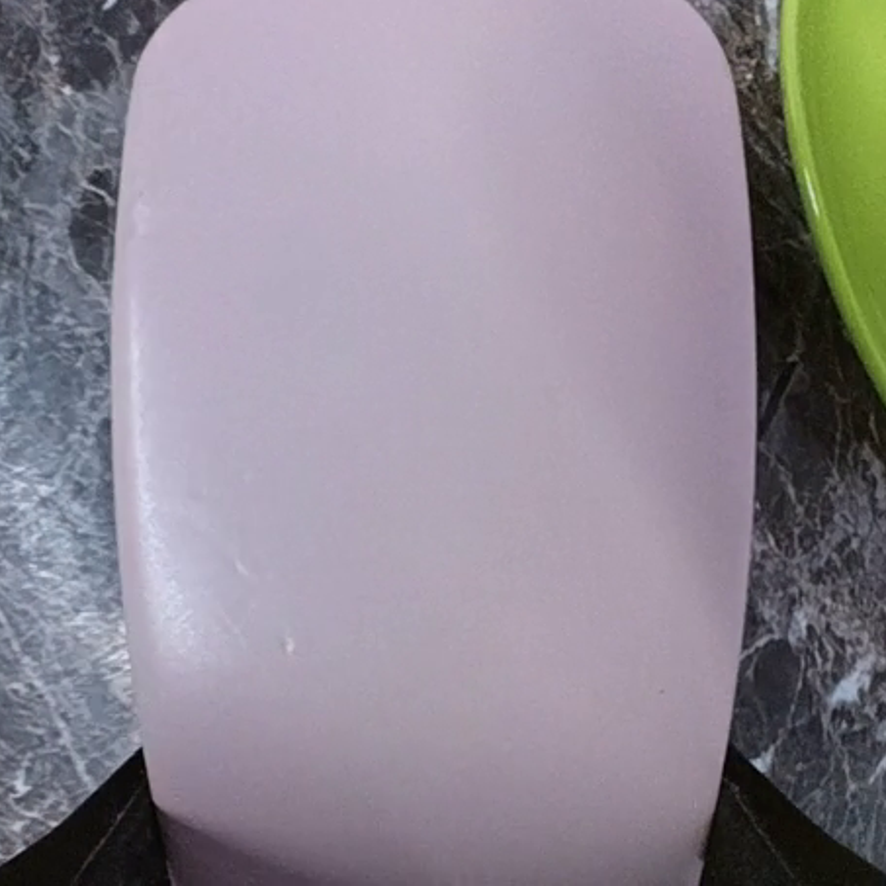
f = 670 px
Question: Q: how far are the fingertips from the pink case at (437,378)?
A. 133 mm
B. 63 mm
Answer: B

